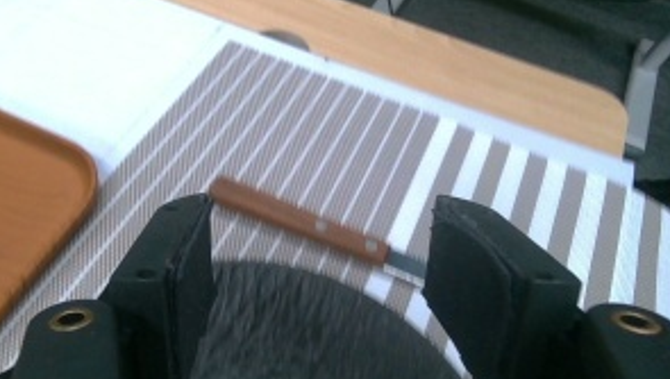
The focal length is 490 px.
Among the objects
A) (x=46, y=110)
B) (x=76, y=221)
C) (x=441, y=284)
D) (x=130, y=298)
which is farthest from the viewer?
(x=46, y=110)

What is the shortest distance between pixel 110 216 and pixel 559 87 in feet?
1.075

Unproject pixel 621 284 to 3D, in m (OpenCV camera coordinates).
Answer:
(0.147, 0.050, 0.268)

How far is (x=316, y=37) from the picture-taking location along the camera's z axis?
38.2cm

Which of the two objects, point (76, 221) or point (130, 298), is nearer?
point (130, 298)

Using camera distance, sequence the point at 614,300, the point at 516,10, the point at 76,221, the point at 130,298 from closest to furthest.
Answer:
1. the point at 130,298
2. the point at 76,221
3. the point at 614,300
4. the point at 516,10

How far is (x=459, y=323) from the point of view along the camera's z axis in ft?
0.309

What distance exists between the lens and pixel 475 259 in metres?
0.089

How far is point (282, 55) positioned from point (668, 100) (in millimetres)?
1438

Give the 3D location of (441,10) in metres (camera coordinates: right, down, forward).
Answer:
(0.312, -0.533, 1.552)

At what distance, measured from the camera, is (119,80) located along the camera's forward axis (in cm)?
30.6

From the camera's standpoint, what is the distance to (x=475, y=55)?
397 mm

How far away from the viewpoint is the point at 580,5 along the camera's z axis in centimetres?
166.8

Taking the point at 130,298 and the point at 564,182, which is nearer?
the point at 130,298

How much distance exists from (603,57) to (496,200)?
145.0cm

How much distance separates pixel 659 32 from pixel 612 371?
1.892 meters

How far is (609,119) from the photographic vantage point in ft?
1.229

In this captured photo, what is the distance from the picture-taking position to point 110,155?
0.889 ft

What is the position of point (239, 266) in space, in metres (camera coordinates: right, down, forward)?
(-0.043, 0.035, 0.217)

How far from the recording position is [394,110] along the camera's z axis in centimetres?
32.2

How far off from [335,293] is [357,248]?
0.121 ft

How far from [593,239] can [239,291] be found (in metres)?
0.195

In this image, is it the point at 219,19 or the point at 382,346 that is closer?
the point at 382,346
